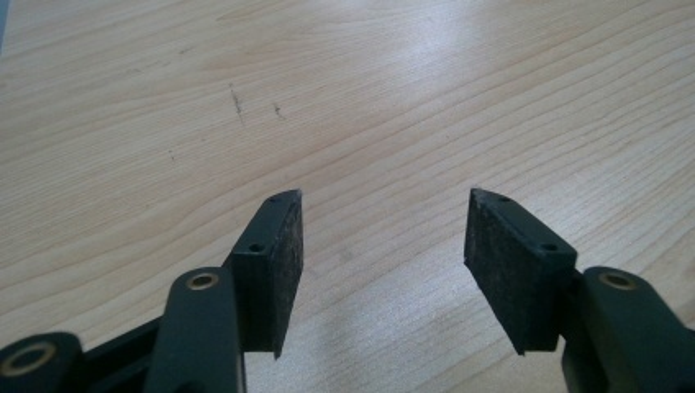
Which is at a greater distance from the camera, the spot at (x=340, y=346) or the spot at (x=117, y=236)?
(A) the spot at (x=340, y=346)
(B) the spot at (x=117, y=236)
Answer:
(B) the spot at (x=117, y=236)
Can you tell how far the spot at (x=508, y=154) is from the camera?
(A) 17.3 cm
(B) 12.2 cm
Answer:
(A) 17.3 cm
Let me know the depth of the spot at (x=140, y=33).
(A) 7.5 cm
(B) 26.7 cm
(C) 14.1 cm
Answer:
(B) 26.7 cm
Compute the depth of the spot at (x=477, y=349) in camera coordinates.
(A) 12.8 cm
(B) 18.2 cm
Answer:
(A) 12.8 cm
